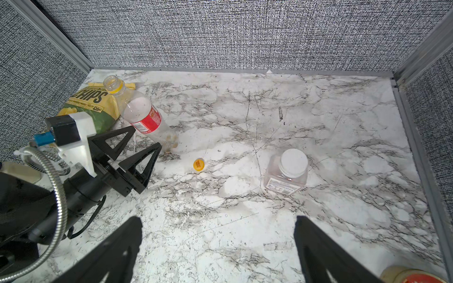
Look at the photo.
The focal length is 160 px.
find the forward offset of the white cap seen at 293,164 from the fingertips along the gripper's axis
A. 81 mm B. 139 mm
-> B. 139 mm
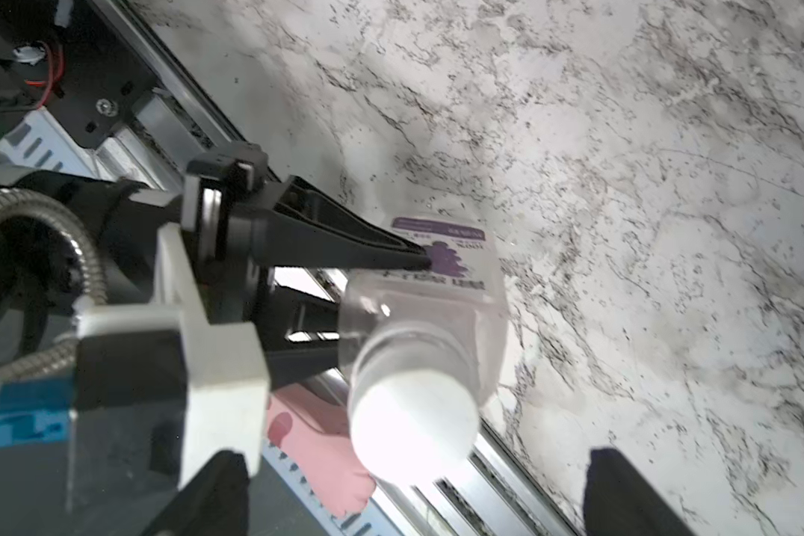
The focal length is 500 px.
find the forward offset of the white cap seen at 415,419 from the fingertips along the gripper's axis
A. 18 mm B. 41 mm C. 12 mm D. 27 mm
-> B. 41 mm
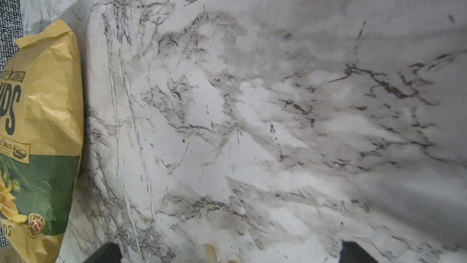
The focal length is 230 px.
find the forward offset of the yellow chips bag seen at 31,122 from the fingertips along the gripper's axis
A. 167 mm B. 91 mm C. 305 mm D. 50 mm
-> A. 167 mm
